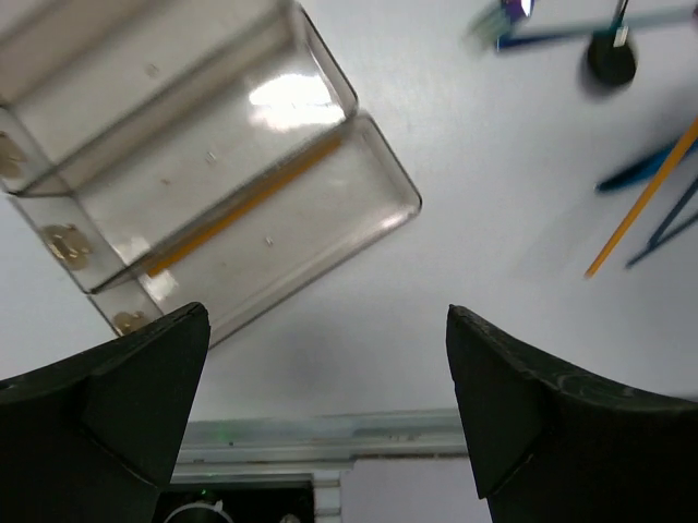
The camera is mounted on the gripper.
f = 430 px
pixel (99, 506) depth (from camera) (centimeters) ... 9
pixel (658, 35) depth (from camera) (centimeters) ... 33
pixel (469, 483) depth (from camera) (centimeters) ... 39
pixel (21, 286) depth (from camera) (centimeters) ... 35
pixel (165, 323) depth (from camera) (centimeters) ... 12
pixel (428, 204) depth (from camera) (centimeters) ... 35
